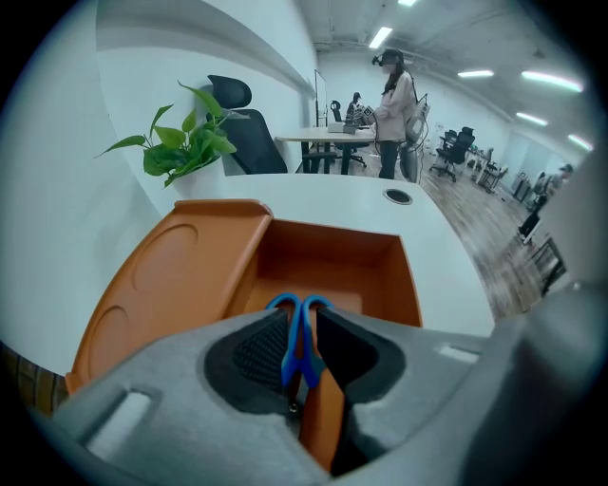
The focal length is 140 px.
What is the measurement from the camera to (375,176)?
2.09 meters

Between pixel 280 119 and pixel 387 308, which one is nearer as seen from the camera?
pixel 387 308

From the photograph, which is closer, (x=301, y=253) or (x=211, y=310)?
(x=211, y=310)

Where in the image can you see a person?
(393, 103)

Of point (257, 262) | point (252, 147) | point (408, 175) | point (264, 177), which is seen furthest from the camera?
point (408, 175)

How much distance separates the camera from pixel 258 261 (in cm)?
15.8

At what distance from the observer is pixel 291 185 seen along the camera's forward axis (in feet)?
1.08

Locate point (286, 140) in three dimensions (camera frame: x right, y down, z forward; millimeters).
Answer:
(-141, -822, 1013)

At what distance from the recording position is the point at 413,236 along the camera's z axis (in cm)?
19.8

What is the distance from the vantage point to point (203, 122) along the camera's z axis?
0.598 ft

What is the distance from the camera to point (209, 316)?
7.4cm

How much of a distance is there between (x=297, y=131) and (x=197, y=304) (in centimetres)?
165.5

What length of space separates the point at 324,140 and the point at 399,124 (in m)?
0.68

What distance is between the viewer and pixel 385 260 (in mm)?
142

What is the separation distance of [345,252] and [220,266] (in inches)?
4.74

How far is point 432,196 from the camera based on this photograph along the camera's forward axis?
167.5 cm

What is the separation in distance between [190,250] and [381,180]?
40.9 centimetres

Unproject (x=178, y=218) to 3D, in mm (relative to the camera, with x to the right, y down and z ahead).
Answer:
(-149, -27, 136)
